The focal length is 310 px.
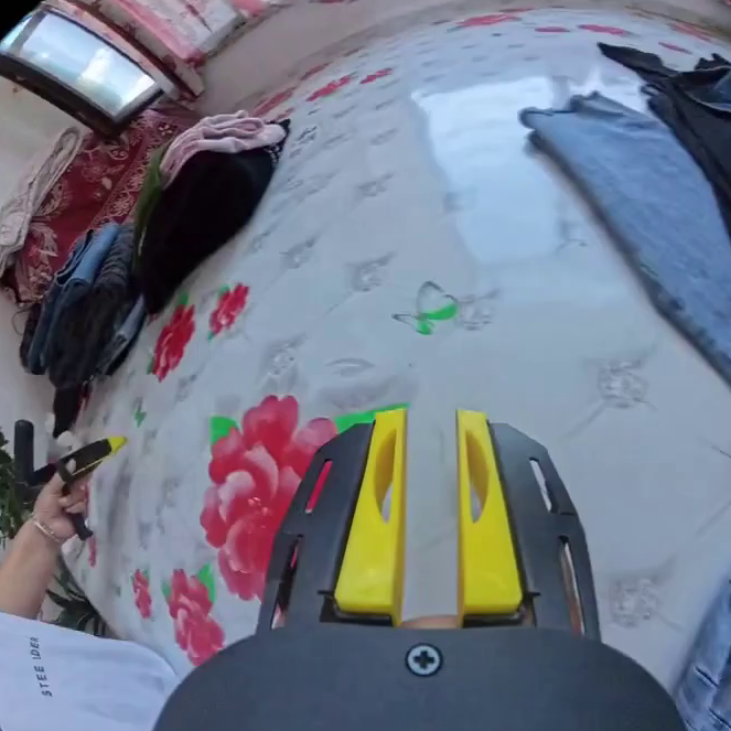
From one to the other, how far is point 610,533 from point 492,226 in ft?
0.942

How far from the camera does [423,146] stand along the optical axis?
39.4 centimetres

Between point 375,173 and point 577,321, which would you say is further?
point 375,173

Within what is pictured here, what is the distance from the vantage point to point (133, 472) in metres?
0.480

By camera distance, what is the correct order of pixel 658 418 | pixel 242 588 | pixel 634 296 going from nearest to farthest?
pixel 658 418
pixel 634 296
pixel 242 588

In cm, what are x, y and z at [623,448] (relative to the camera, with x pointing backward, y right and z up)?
(-15.9, 17.5, -5.0)

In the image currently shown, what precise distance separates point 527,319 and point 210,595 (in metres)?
0.457

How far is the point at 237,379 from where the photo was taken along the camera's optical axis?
15.10 inches

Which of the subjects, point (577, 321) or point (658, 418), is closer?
point (658, 418)

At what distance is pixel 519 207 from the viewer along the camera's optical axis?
0.901 feet

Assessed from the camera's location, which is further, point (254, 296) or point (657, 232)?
point (254, 296)

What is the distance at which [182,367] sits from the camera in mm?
482

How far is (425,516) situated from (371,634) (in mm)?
186

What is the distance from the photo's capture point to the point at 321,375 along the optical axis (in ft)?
1.025

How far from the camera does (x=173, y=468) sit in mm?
403

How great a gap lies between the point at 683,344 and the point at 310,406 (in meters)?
0.334

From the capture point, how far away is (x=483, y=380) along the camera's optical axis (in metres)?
0.228

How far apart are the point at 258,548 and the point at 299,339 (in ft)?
0.750

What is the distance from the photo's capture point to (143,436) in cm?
49.4

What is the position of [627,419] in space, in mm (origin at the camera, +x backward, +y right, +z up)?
(-164, 181, -30)

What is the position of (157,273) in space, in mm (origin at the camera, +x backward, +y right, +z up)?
(-574, -438, 205)

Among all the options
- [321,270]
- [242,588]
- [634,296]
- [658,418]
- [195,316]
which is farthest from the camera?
[195,316]

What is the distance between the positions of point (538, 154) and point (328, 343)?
0.332 metres
